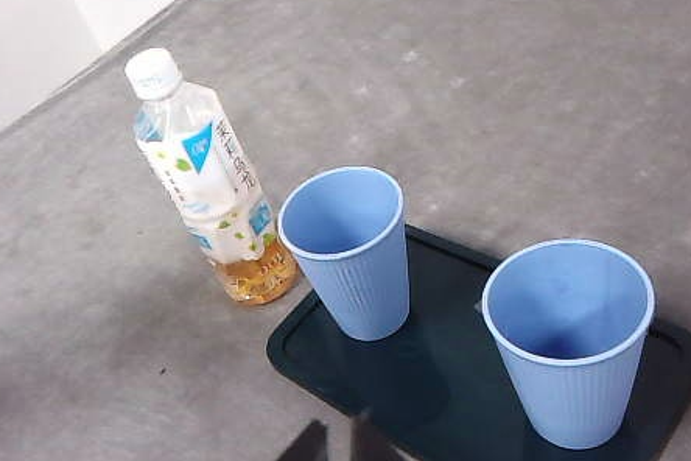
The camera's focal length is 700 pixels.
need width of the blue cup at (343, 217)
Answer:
72mm.
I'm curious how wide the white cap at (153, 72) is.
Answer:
30mm.
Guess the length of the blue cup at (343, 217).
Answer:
117mm.
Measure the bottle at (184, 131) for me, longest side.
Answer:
207mm.
